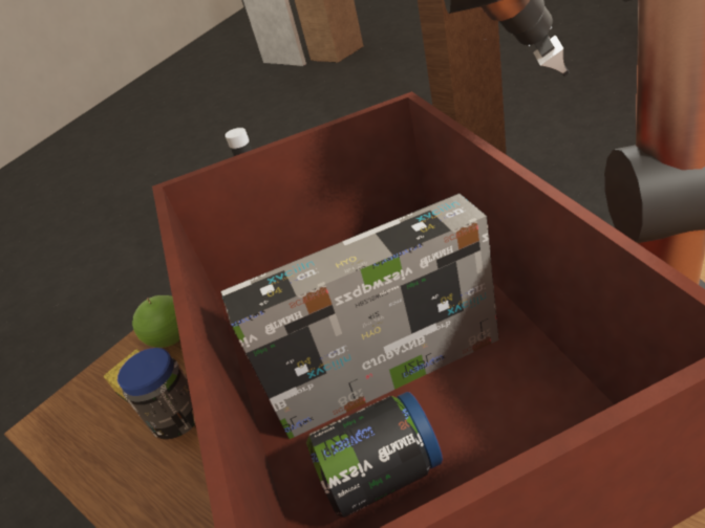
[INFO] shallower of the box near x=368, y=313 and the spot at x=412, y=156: the box near x=368, y=313
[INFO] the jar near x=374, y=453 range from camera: 54.4 cm
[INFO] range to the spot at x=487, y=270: 64.7 cm
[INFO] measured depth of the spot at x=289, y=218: 87.5 cm
